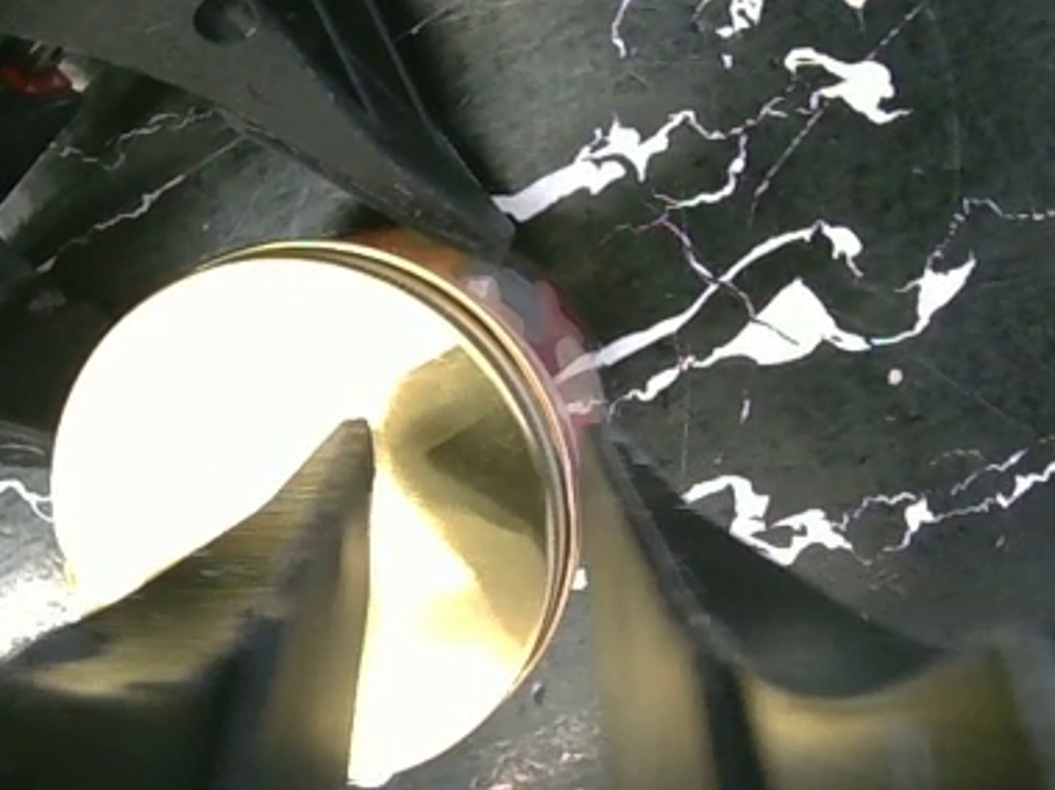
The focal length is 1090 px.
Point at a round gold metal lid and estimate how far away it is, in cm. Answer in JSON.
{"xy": [229, 376], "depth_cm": 16.3}
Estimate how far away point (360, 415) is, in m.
0.16
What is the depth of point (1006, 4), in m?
0.20
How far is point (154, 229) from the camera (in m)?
0.24
